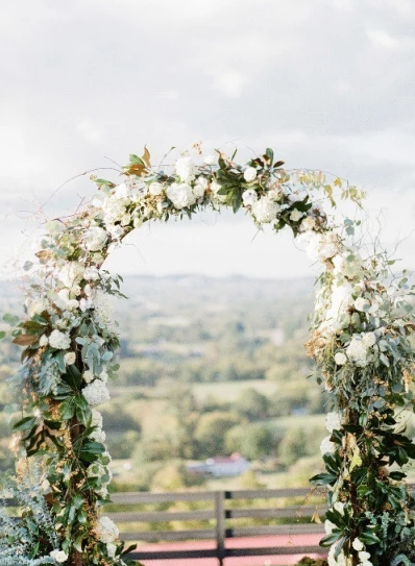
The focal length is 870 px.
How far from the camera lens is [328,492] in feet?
17.6

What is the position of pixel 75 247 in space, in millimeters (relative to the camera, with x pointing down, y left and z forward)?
(-216, 801, 5291)

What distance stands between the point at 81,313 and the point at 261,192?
130 cm

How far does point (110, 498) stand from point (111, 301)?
1224mm

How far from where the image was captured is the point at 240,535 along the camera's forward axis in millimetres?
7179

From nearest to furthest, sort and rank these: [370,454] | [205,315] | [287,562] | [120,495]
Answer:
[370,454] < [120,495] < [287,562] < [205,315]

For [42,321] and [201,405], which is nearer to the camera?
[42,321]

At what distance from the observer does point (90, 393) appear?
17.3ft

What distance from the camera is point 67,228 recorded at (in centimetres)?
533

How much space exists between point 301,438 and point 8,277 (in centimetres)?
1043

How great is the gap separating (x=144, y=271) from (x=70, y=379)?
362 inches

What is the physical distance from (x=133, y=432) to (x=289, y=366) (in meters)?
2.90

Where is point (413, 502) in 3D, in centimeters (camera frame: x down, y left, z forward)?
(131, -123, 527)

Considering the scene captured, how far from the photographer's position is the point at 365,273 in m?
5.15

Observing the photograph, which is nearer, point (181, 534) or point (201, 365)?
point (181, 534)

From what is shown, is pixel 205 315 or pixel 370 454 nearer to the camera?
pixel 370 454

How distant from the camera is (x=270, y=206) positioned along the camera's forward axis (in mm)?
5174

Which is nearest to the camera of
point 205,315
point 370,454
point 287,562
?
point 370,454

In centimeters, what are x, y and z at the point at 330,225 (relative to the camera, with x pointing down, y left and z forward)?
(-34, -73, 523)

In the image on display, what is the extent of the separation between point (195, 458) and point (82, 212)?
10.0 meters

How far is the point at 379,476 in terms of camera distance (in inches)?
204

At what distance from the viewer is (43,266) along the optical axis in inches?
212

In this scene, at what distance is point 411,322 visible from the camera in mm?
5187
